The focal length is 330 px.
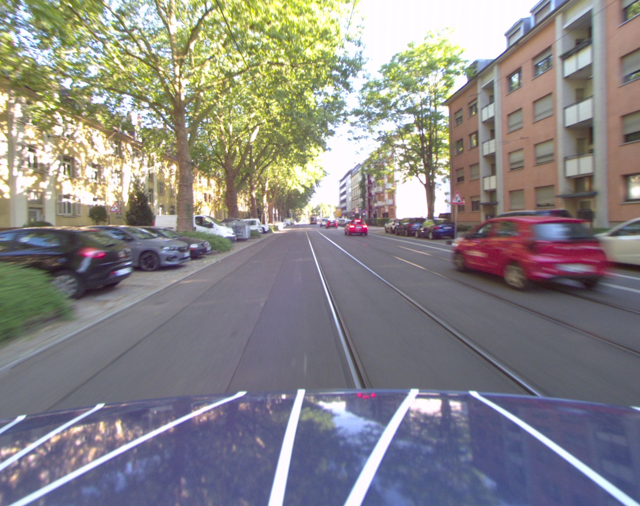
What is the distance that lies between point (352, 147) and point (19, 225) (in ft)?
99.2

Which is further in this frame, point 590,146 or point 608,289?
point 590,146

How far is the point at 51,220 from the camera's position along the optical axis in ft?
72.5

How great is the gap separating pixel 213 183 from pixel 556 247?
6309 centimetres

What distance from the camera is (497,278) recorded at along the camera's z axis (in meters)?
7.35

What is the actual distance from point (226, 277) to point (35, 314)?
5612 millimetres

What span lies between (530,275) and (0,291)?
875 centimetres

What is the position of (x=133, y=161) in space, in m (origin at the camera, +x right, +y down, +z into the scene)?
(-19.96, -9.78, 33.72)

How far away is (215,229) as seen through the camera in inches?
748

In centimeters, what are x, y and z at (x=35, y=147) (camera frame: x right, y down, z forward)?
(-1881, -695, 2038)

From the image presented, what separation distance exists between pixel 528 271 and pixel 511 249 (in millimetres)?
670

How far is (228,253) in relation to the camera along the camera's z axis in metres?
16.6

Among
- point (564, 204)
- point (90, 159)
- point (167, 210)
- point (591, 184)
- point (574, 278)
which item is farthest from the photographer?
point (167, 210)

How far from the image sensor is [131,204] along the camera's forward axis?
30183mm

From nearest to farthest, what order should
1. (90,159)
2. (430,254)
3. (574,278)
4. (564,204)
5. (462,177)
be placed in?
(574,278), (430,254), (564,204), (90,159), (462,177)

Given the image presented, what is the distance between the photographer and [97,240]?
280 inches

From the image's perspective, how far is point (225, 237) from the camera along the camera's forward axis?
19.1m

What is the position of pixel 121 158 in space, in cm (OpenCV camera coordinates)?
(-1952, -932, 3085)

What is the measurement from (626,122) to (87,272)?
22.9m

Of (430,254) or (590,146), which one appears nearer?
(430,254)

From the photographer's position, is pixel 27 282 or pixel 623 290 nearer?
pixel 27 282

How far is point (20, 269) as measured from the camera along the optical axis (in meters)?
6.10

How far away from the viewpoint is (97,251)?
6683mm
